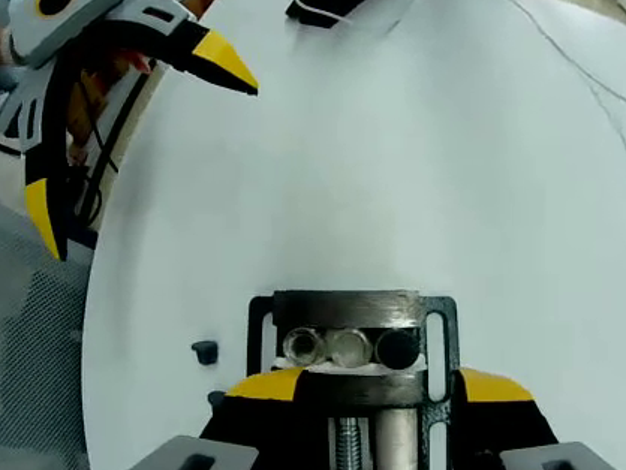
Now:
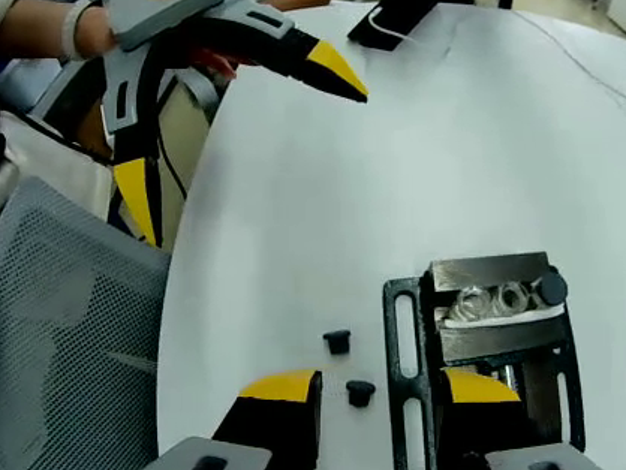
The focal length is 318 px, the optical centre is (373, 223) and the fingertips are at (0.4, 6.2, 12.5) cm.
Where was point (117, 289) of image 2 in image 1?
[49, 282]
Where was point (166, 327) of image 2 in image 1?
[86, 315]
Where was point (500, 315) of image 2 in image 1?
[337, 363]
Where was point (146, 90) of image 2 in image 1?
[50, 107]
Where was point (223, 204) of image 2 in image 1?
[147, 199]
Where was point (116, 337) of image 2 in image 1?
[49, 322]
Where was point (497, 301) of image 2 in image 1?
[331, 348]
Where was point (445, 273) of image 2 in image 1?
[286, 305]
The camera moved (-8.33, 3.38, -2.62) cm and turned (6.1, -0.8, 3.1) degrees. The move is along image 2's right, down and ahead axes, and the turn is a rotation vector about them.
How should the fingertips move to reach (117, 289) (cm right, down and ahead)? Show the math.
Match in image 1: (49, 282)
Lens distortion: too large to triangulate
Estimated depth ≈ 19.7 cm
Right of the camera ≈ -21.3 cm
Down from the camera ≈ 5.5 cm
Offset = (right, down, depth) - fingertips = (-21.3, 5.5, 19.7) - (0.4, 6.2, 12.5) = (-21.7, -0.7, 7.2) cm
Between the fingers? no
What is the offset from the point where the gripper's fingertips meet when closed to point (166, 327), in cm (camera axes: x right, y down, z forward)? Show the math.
Match in image 1: (86, 315)
Lens distortion: too large to triangulate
Estimated depth ≈ 20.8 cm
Right of the camera ≈ -16.7 cm
Down from the camera ≈ 8.4 cm
Offset = (right, down, depth) - fingertips = (-16.7, 8.4, 20.8) - (0.4, 6.2, 12.5) = (-17.1, 2.2, 8.3) cm
Between the fingers? no
